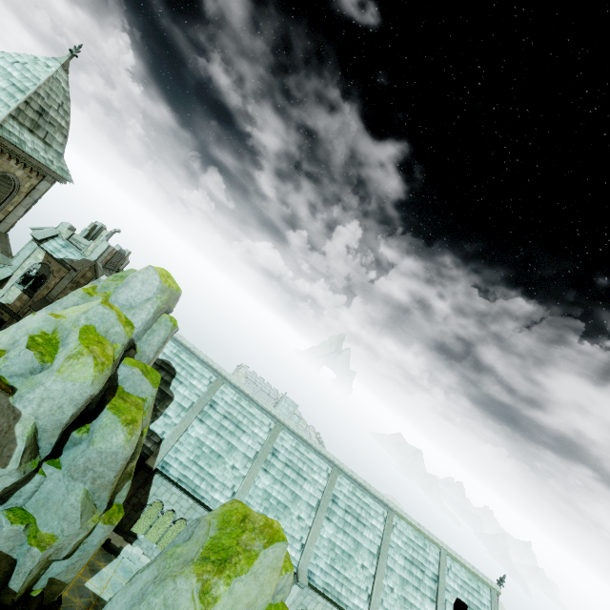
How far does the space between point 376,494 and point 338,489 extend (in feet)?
12.3

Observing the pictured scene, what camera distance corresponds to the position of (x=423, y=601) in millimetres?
22984

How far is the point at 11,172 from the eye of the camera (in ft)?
54.4

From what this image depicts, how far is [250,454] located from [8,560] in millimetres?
13911

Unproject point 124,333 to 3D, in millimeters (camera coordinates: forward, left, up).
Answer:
(12422, 7356, -1145)

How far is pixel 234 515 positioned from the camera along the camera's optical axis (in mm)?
11797

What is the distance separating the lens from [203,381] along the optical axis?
23.6m

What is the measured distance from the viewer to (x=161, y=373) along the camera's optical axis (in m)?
22.5

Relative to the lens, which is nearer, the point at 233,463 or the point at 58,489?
the point at 58,489

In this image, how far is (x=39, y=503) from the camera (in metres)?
10.4

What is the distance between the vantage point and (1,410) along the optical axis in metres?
9.26

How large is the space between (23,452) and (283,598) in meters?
12.0

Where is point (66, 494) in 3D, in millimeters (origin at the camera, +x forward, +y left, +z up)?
(10531, 8244, -6533)

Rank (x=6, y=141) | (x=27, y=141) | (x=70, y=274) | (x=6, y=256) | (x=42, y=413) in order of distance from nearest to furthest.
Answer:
1. (x=42, y=413)
2. (x=6, y=141)
3. (x=27, y=141)
4. (x=6, y=256)
5. (x=70, y=274)

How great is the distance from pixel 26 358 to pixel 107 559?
13.4 m

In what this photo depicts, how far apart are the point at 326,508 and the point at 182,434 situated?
1205cm

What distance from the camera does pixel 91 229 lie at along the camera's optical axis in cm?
3189

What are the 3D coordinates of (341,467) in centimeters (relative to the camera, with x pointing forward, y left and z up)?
(2527, -304, -1346)

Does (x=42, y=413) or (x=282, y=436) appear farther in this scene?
(x=282, y=436)

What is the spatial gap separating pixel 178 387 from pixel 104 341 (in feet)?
38.7

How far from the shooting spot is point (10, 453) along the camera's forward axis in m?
9.27

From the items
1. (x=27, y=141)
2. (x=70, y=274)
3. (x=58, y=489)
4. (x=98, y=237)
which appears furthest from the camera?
(x=98, y=237)

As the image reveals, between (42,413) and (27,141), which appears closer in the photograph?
(42,413)
